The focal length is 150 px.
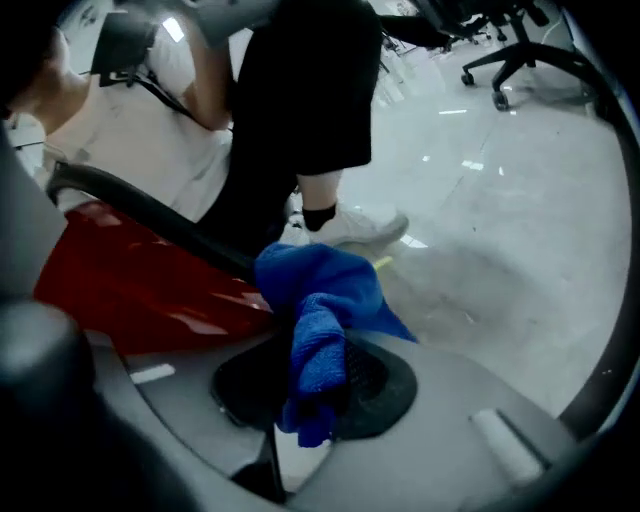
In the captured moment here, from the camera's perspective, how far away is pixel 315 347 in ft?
0.248

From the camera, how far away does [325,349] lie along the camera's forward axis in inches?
2.95

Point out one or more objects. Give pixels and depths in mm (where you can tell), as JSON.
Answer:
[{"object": "bunched blue cloth", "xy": [321, 321], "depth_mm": 85}, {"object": "hose", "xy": [161, 220]}]

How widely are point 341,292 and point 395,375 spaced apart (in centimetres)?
6.2

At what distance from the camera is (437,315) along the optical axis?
19.3cm

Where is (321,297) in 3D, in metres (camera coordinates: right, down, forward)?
(0.002, 0.030, 0.098)

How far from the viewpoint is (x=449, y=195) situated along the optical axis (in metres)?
0.261

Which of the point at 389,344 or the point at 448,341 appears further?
the point at 448,341

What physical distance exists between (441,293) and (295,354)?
25.6 cm

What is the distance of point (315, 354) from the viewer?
2.93 inches

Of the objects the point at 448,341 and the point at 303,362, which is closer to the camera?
the point at 303,362

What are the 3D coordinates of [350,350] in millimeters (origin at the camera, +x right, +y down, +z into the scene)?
(18, 55, 75)

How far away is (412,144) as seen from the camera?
0.352m

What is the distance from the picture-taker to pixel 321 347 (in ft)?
0.250

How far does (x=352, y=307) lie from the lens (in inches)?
3.95

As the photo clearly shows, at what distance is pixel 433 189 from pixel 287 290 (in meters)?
0.391

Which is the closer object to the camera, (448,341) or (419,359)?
(419,359)

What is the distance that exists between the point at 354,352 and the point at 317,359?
21 mm
